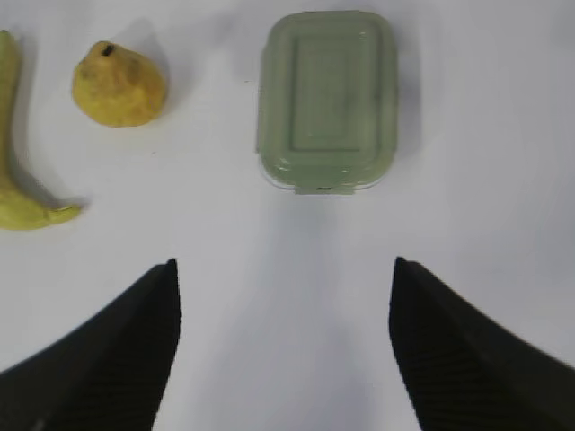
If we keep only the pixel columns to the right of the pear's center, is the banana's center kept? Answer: no
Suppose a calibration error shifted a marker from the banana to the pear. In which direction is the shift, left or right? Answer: right
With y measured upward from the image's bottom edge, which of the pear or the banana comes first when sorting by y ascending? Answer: the banana
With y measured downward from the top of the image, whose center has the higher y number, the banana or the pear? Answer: the banana
